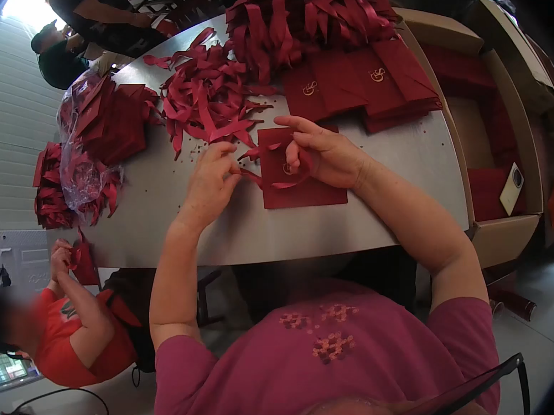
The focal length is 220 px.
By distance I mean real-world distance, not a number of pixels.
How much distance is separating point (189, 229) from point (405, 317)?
1.088ft

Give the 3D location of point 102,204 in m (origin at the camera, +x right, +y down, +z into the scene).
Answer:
(-0.475, -0.015, 0.462)

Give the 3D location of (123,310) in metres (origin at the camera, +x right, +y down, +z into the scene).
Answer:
(-0.507, 0.340, 0.540)

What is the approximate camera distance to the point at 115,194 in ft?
1.46

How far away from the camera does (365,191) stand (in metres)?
0.32

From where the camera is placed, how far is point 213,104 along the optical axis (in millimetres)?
403

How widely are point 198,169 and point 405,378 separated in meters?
0.38

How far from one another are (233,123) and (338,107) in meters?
0.20

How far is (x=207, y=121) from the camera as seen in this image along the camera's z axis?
0.40 meters

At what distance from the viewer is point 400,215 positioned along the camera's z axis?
0.29 meters

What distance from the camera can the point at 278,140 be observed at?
0.35 meters

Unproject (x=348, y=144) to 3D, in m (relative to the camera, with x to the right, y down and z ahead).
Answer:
(0.104, -0.091, 0.297)

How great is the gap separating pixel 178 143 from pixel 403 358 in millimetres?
535

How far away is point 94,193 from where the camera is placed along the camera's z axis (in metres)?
0.40

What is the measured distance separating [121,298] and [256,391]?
26.99 inches

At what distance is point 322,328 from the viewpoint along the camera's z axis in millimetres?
274

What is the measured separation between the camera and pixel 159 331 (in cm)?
29.4
